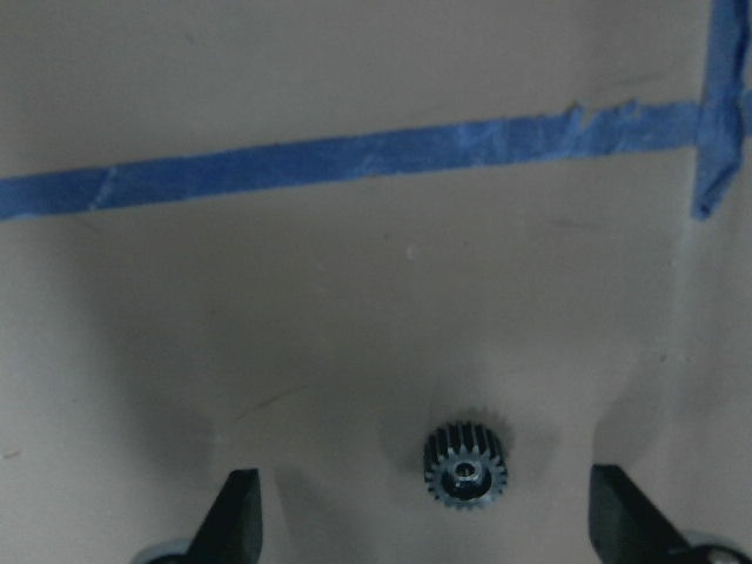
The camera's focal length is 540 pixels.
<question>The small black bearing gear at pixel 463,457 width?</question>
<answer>2.1cm</answer>
